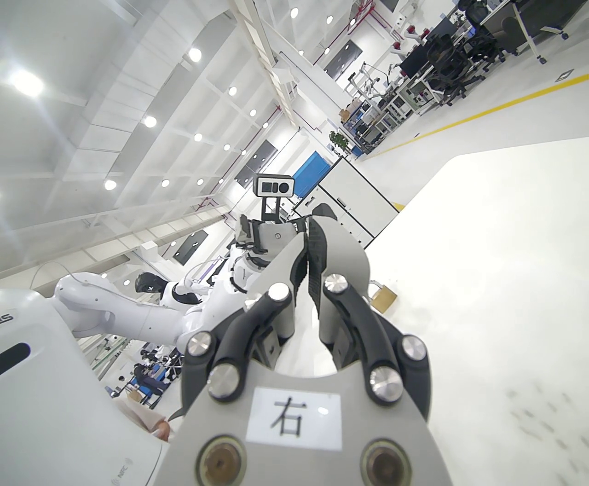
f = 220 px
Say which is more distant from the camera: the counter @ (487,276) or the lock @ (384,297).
the lock
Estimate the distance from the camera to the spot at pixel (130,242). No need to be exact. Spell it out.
seventeen feet
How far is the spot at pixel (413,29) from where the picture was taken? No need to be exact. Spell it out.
seventeen feet
